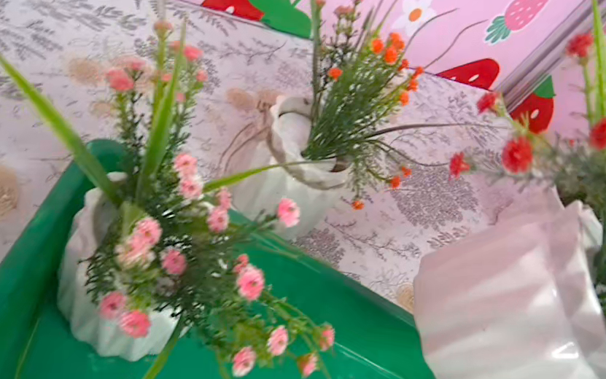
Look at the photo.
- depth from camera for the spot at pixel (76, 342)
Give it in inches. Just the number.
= 11.2
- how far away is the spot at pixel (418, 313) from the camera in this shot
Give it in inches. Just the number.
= 9.8
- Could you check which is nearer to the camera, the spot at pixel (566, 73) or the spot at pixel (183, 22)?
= spot at pixel (183, 22)
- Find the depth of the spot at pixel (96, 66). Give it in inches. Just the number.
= 16.8
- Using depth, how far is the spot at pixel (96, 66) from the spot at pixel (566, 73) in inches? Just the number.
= 28.5
